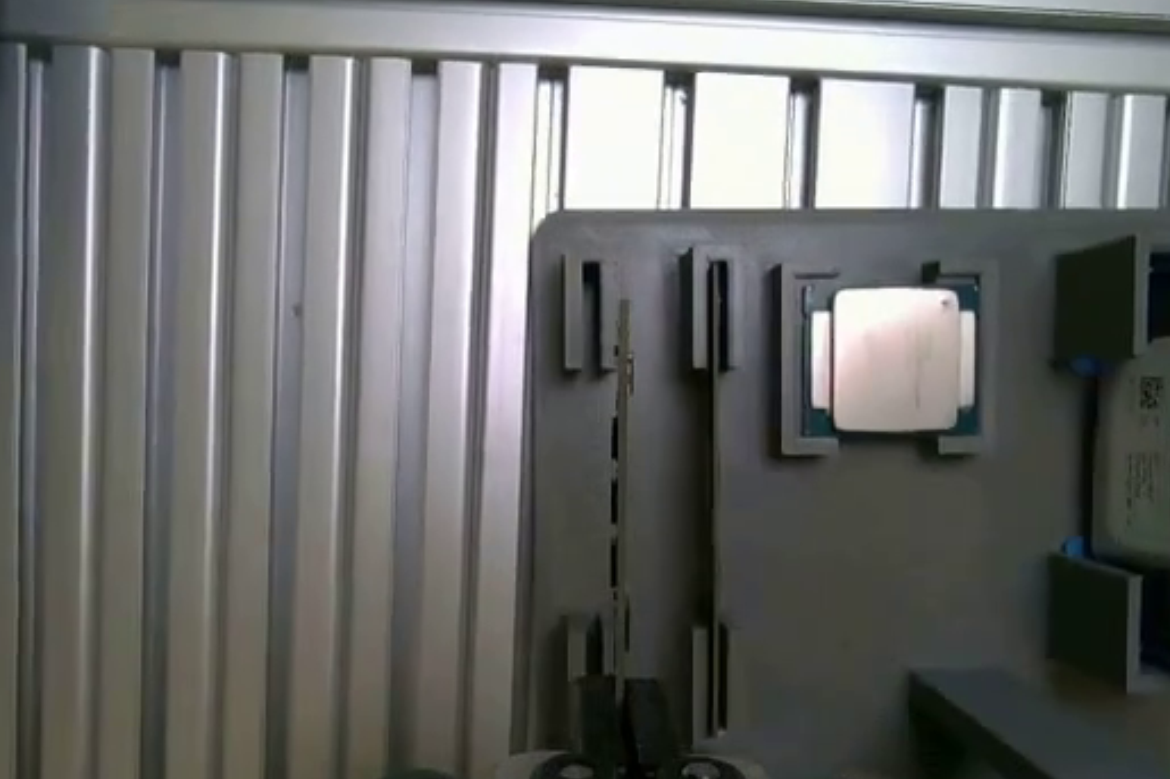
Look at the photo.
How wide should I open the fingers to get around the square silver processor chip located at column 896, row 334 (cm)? About 3.9 cm.
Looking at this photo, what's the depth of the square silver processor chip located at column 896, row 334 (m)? It's about 0.263 m away.
